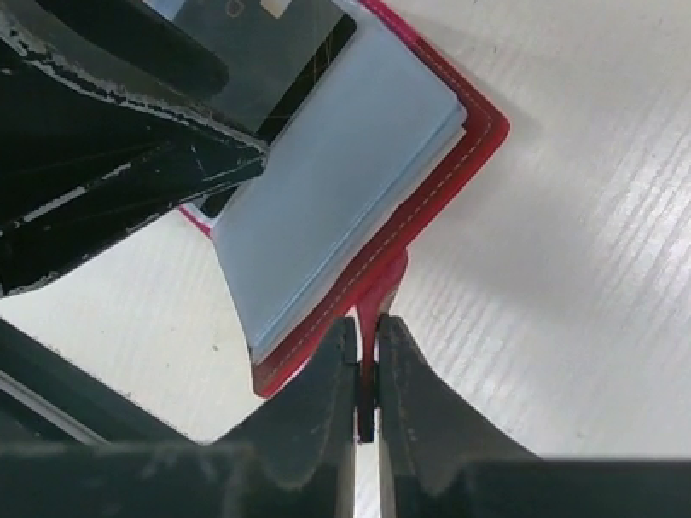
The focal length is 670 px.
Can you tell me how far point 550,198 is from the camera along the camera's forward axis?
0.687ft

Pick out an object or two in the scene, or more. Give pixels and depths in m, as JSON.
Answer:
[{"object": "open card holder", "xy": [340, 174], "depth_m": 0.208}, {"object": "black card", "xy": [275, 29], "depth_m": 0.220}]

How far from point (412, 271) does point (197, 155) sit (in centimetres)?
8.7

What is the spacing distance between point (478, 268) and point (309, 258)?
0.057m

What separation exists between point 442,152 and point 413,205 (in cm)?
1.8

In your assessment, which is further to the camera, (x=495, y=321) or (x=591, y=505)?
(x=495, y=321)

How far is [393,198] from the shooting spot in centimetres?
19.8

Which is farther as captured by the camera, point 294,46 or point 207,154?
point 294,46

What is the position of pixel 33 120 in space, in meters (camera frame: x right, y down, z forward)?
(-0.065, -0.029, 0.140)

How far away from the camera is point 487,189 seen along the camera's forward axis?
8.47 inches

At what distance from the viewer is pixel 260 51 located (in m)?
0.222

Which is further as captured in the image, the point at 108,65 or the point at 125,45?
the point at 125,45

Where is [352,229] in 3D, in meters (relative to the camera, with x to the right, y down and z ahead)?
(0.002, -0.009, 0.201)

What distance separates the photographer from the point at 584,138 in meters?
0.203

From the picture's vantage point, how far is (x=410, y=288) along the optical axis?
0.229m

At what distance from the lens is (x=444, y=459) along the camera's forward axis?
0.073 m

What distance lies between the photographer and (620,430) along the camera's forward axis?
0.214 m

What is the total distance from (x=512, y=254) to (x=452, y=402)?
0.130 metres
